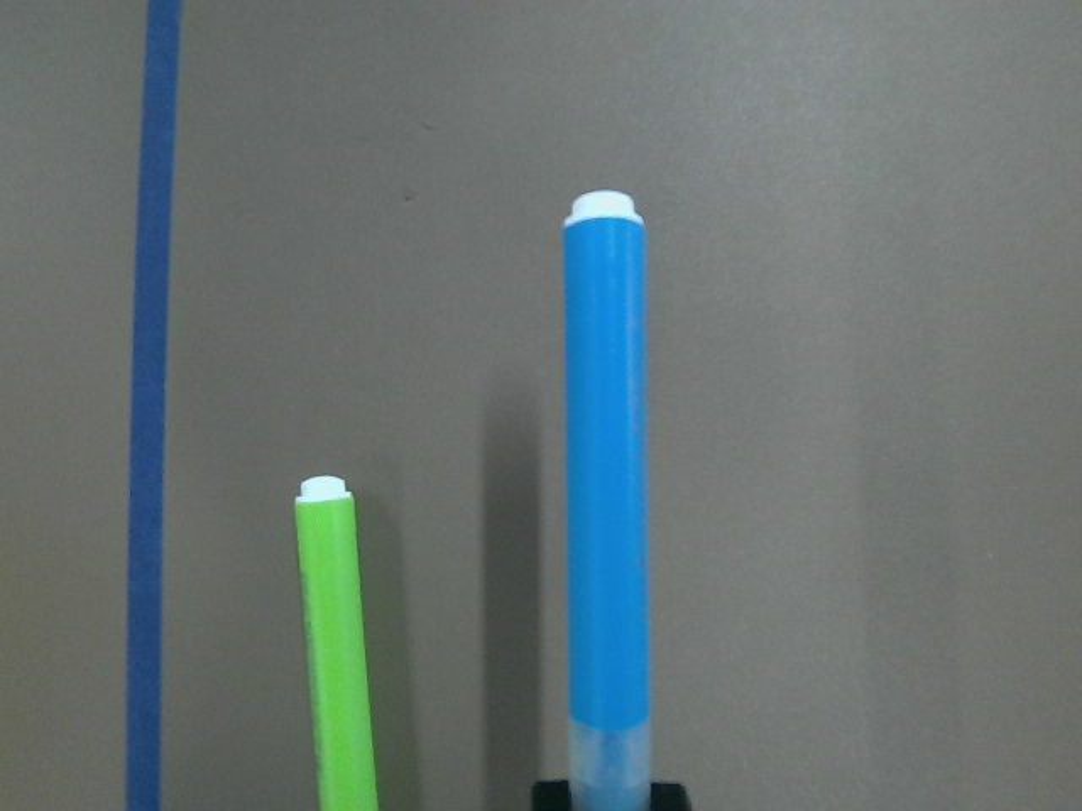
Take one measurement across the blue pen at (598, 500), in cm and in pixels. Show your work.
Real size ≈ 1.3 cm
Endpoints: (567, 501), (646, 500)
Apparent size = √((646 − 567)² + (501 − 500)²) = 79 px
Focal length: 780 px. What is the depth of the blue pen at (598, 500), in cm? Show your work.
Depth = focal length × real size / apparent size = 780 × 1.3 / 79 = 12.8 cm
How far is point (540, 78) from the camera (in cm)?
21.7
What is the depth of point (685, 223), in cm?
21.4
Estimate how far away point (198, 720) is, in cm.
21.2
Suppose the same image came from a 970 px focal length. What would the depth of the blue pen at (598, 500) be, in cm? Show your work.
Depth = focal length × real size / apparent size = 970 × 1.3 / 79 = 16.0 cm
